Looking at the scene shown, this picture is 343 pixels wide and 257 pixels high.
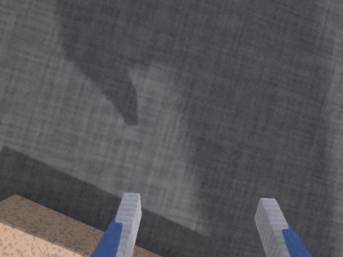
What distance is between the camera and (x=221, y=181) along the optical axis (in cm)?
16.5

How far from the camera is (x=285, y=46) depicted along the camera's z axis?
164 millimetres

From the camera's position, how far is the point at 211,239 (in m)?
0.166

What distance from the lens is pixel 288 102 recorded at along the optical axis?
166 millimetres

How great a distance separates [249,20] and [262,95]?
0.061m

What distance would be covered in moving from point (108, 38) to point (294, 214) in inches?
7.96

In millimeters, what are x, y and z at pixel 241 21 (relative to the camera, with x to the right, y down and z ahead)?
(57, -85, 161)

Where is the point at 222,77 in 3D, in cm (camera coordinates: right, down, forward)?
(4.1, -4.1, 16.2)

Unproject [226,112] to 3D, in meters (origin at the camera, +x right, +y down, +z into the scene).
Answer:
(0.044, -0.013, 0.163)

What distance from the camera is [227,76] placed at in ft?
0.532

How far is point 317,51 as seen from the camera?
0.166 meters

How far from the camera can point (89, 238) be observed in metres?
0.145

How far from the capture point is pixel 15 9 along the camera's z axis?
0.497 feet

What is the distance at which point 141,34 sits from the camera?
157 mm

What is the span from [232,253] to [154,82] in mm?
148
